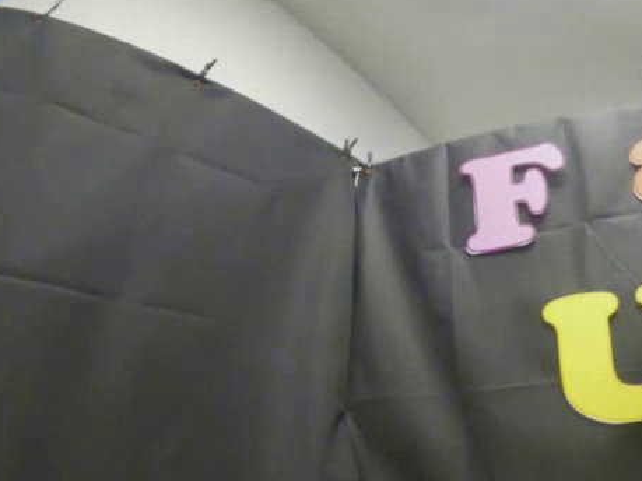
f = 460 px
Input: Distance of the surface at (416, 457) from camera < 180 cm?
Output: Yep
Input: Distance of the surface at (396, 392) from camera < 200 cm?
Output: Yep
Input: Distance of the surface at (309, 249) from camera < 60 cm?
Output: Nope
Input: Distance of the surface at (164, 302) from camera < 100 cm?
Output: Yep
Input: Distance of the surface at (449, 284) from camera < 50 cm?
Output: Nope
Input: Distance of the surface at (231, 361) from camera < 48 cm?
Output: Nope
